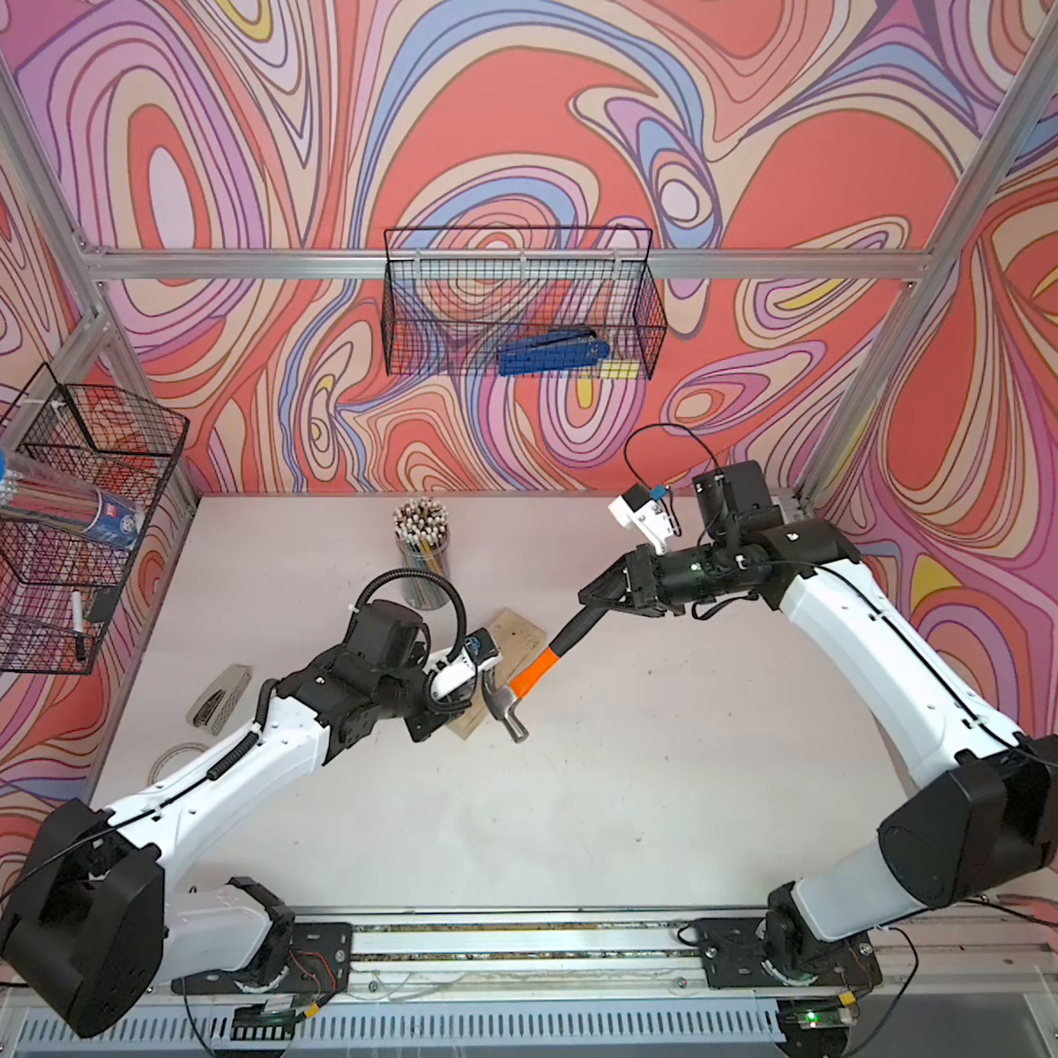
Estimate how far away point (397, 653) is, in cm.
66.0
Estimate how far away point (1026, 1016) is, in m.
0.721
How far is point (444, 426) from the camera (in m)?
1.163
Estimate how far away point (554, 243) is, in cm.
92.6
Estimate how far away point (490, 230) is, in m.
0.907
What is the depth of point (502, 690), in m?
0.793
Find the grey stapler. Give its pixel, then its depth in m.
(212, 704), 0.926 m
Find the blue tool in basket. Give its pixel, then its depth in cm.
(547, 349), 83.7 cm
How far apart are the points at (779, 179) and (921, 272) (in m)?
0.259
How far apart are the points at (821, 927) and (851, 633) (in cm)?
32.6
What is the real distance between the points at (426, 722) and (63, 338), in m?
0.727
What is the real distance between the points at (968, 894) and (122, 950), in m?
0.565
